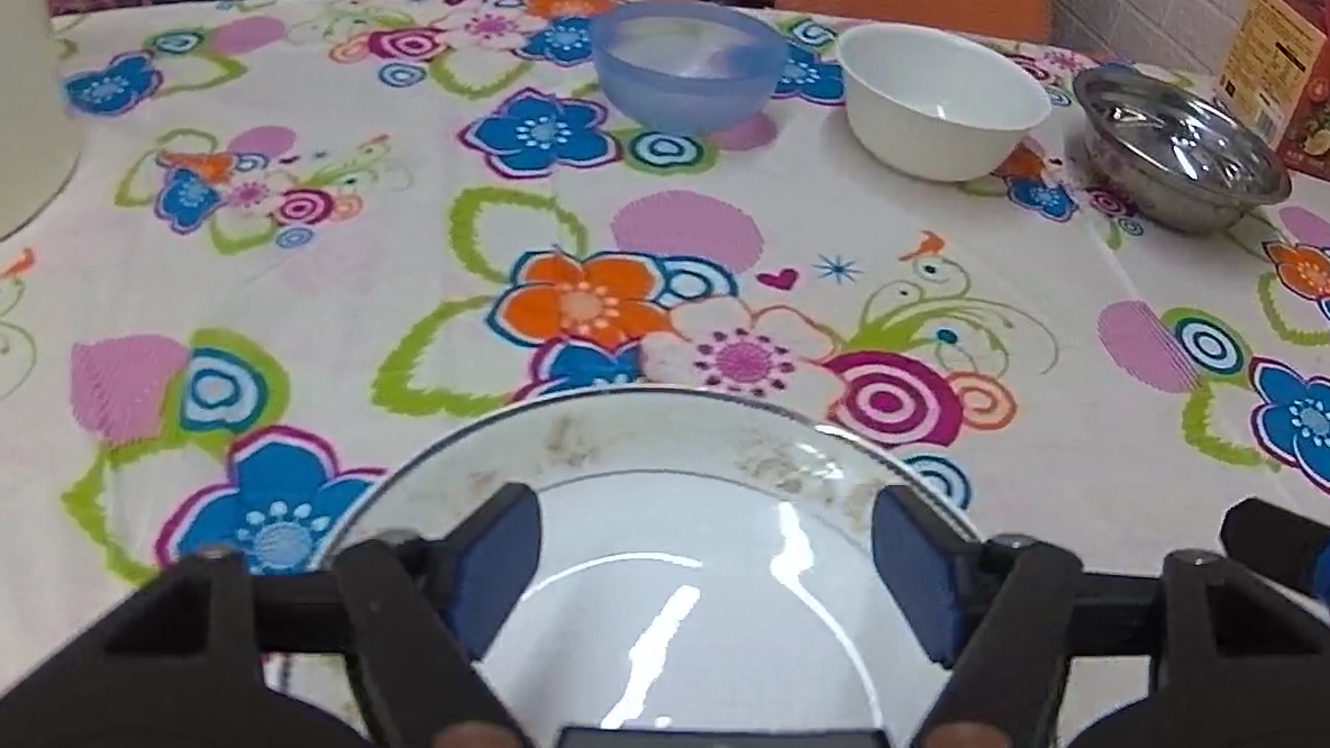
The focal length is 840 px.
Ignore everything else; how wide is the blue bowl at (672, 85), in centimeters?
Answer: 8.8 cm
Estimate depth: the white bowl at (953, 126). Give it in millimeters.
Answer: 370 mm
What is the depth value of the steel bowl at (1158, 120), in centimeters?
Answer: 46.2 cm
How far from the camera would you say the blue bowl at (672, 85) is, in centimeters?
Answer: 36.9 cm
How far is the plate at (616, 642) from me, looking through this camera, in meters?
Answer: 0.192 m
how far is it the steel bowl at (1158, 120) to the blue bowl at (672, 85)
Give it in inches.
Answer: 12.0 in
